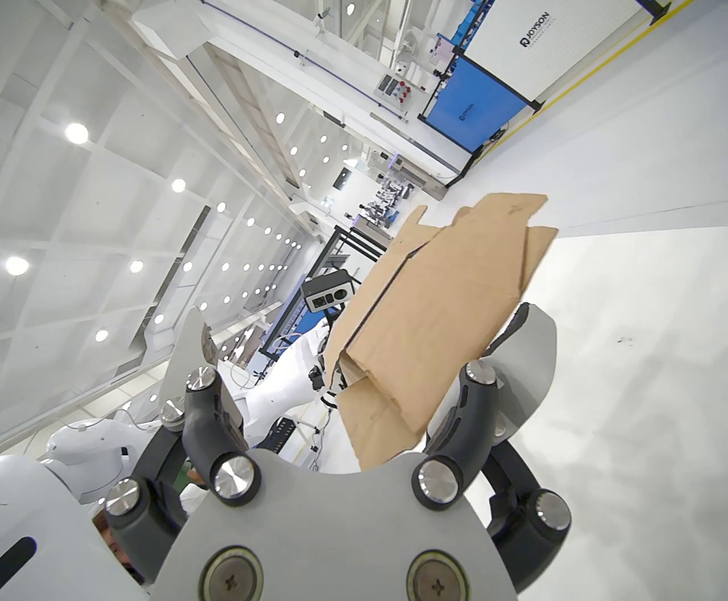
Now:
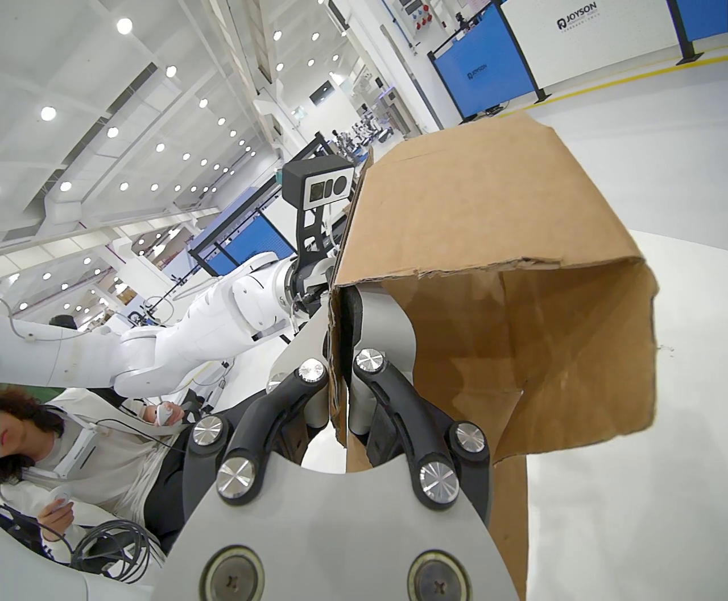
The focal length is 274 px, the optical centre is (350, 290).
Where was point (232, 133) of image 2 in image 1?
[278, 236]
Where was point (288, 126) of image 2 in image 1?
[321, 215]
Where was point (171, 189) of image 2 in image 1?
[240, 297]
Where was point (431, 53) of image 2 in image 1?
[420, 115]
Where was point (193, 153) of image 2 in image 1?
[251, 262]
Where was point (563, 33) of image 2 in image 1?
[530, 49]
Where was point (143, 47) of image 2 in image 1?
[196, 196]
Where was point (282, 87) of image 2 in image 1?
[308, 187]
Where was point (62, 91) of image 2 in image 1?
[145, 247]
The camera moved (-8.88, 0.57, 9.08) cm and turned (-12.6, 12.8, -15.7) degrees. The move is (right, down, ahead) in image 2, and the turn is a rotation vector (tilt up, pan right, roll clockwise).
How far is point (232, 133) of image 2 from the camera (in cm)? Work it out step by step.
In image 1: (278, 236)
Lens distortion: small
Without the rotation = (278, 236) rotated by (12.6, -12.8, 15.7) degrees = (229, 131)
Disparity in x = 229 - 232 = -3 px, too small to triangulate
Depth by eye ≈ 558.3 cm
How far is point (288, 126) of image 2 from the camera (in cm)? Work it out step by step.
In image 1: (321, 215)
Lens distortion: small
Without the rotation = (321, 215) rotated by (12.6, -12.8, 15.7) degrees = (285, 125)
Disparity in x = 285 - 288 = -3 px, too small to triangulate
Depth by eye ≈ 537.6 cm
